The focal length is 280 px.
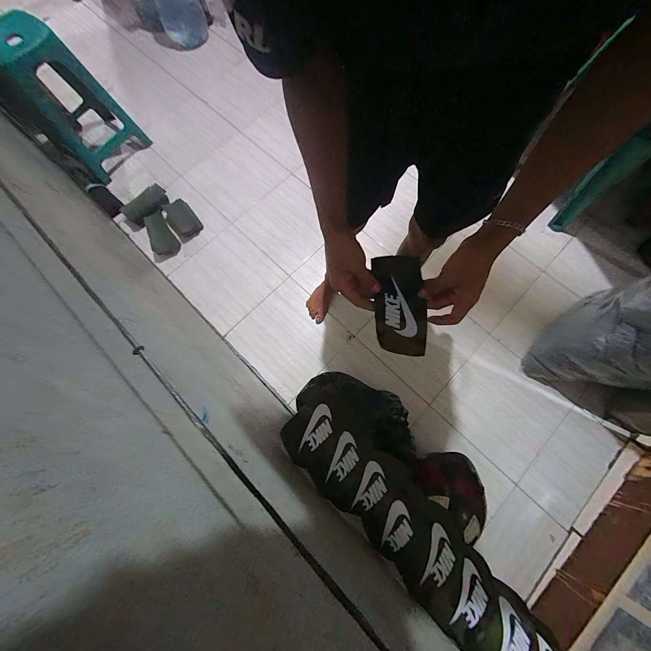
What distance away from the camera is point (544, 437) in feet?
3.515

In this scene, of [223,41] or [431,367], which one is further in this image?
[223,41]

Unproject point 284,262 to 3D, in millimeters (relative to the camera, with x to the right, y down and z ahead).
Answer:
(-189, -290, 1279)

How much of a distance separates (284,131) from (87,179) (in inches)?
40.43

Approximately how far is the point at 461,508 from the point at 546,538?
1.553 ft

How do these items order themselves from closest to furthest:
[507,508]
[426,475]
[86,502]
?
[86,502] → [426,475] → [507,508]

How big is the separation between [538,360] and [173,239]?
5.360 ft

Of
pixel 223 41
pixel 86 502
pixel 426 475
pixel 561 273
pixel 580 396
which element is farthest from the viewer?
pixel 223 41

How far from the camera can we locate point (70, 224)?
2.483 feet

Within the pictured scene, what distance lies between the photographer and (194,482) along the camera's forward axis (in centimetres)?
23.5

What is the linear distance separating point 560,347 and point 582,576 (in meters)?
0.732

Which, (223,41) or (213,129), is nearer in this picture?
(213,129)

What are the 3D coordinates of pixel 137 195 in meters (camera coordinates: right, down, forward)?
(-0.890, -0.616, 1.318)

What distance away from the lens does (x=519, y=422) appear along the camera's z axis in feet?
3.584

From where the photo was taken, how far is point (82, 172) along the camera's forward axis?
4.455ft

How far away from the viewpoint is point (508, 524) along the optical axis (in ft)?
3.219

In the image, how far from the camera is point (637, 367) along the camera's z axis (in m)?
0.841

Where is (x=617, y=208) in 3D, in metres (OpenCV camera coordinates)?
(1.484, -0.594, 1.418)

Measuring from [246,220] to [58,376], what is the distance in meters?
1.291

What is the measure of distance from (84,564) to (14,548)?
0.028 meters

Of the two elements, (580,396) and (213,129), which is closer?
(580,396)

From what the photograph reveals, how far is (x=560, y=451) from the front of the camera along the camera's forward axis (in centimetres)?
105.8

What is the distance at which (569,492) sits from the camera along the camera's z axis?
40.28 inches
